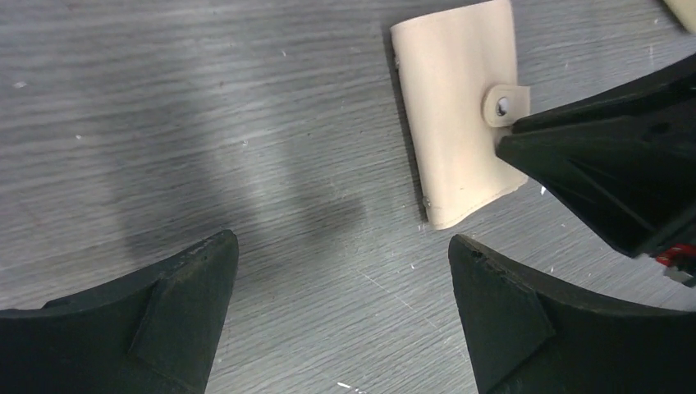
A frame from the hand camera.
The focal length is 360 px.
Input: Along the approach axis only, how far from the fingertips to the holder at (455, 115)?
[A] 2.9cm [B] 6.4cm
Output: B
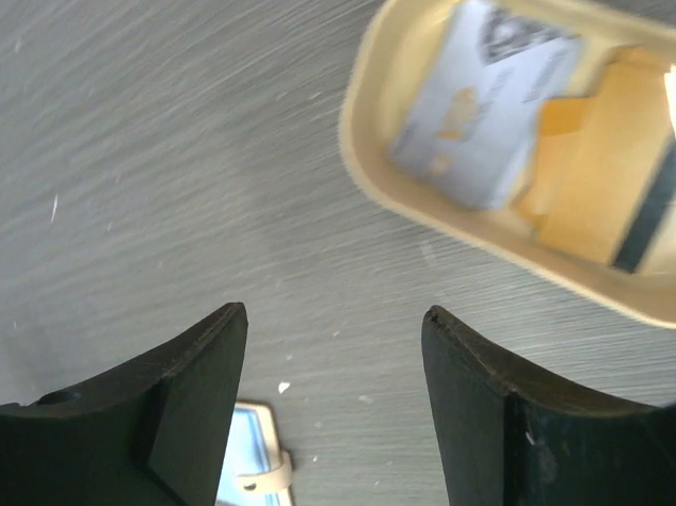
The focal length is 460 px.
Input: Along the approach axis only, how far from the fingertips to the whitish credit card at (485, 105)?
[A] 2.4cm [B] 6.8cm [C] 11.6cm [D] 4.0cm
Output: C
